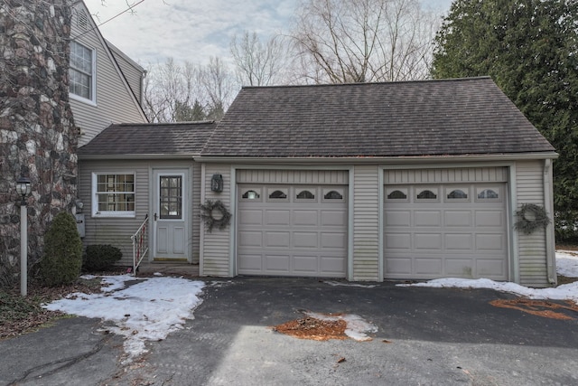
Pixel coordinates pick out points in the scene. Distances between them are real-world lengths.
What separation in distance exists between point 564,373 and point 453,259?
365cm

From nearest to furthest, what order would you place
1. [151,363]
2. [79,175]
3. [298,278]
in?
1. [151,363]
2. [298,278]
3. [79,175]

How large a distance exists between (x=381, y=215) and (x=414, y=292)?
5.18 ft

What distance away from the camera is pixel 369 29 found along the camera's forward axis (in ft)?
60.9

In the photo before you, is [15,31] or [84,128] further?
[84,128]

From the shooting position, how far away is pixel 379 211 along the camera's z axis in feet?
22.9

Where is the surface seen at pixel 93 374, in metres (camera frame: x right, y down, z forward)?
(-1.80, 1.67, 3.25)

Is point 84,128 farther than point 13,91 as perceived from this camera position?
Yes

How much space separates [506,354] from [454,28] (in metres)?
14.5

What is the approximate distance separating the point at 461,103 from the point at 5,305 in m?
9.15

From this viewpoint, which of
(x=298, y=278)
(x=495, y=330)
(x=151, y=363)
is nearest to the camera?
(x=151, y=363)

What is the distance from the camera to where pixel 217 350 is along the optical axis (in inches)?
149

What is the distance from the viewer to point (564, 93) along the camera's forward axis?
1073 cm

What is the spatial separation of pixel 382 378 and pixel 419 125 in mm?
5640

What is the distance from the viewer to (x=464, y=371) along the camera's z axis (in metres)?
3.35

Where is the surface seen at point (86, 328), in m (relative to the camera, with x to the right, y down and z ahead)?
(-2.49, 1.67, 4.34)

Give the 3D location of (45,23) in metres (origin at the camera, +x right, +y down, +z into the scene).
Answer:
(-4.67, -3.24, 6.77)

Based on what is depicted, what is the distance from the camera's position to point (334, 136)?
7.46m

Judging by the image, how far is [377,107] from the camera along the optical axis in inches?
324

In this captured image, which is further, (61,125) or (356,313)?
(61,125)

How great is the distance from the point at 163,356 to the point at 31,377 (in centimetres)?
114

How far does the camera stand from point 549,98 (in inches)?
428

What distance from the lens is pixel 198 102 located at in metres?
26.7
